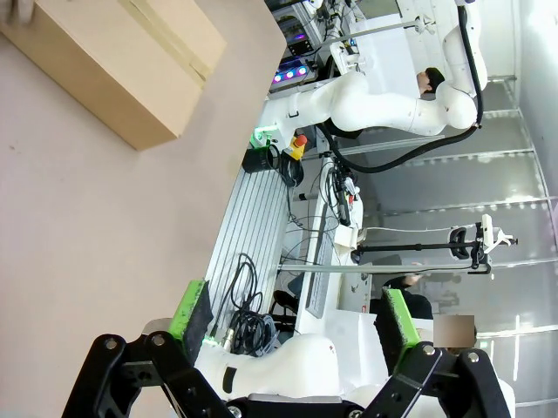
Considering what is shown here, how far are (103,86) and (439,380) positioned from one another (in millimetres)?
455

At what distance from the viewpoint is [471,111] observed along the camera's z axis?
0.742m

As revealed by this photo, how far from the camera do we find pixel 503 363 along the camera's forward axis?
2.082 meters

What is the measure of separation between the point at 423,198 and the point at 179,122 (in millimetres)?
3133

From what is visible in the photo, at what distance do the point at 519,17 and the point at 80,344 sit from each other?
13.589ft

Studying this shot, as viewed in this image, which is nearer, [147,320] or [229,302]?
[147,320]

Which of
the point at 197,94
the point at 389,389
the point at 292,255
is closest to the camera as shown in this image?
the point at 389,389

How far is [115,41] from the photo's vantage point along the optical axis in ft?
1.100

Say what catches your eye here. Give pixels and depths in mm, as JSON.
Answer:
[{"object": "box", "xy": [114, 62], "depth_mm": 337}]

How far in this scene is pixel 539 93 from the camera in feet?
7.717

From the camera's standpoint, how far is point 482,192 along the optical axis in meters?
2.785

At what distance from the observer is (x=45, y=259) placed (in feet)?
1.114

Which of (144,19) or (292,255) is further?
(292,255)

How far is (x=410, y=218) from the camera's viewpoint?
309.8cm

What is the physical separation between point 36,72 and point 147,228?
31.5cm

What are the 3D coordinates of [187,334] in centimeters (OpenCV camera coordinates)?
(-3.6, 4.7, 11.4)

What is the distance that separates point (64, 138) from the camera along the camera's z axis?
14.56 inches

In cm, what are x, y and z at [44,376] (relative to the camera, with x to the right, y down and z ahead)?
(-32.2, 22.3, 30.3)
